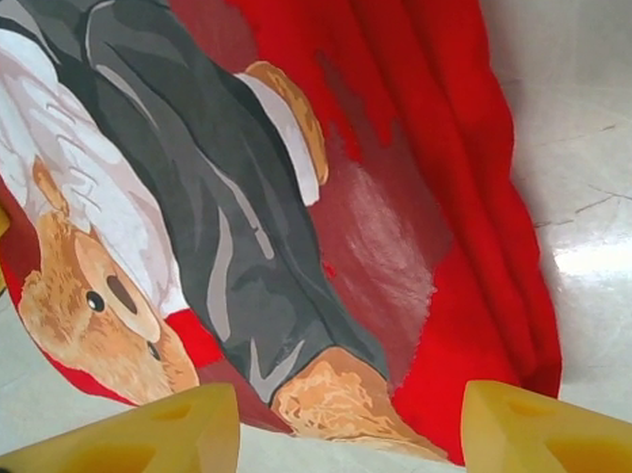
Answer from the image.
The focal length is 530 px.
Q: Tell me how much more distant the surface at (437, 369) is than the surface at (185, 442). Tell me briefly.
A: Around 6.2 centimetres deeper.
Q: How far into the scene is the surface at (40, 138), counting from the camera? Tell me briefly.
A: Around 17.3 centimetres.
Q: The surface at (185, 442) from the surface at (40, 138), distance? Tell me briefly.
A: They're about 13.7 centimetres apart.
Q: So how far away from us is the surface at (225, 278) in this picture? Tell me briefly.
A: 15.6 centimetres, roughly.
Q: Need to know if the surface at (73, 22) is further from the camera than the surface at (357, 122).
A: Yes.
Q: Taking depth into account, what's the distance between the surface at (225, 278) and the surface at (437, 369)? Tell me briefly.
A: It's about 6.4 centimetres.
